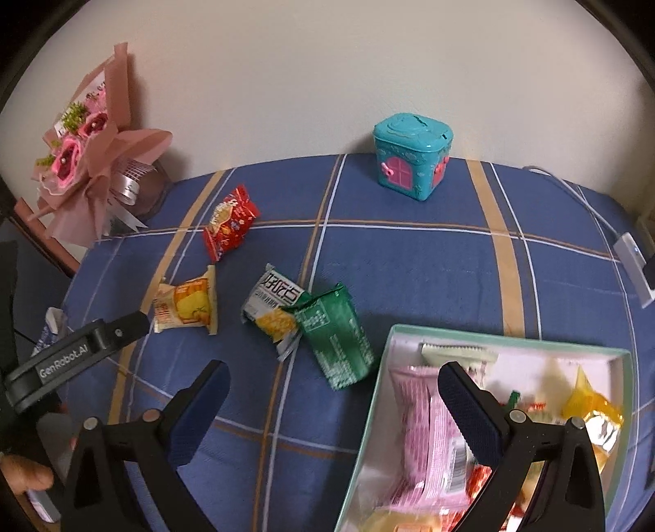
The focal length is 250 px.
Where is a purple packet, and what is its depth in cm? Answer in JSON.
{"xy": [433, 481], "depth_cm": 10.9}
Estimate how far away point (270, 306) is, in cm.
21.8
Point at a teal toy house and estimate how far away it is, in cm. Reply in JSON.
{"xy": [412, 145], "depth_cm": 22.0}
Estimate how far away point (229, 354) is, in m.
0.23
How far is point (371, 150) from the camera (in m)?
0.35
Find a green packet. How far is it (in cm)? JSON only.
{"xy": [328, 320], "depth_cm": 18.3}
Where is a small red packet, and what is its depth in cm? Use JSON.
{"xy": [233, 217], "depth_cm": 27.1}
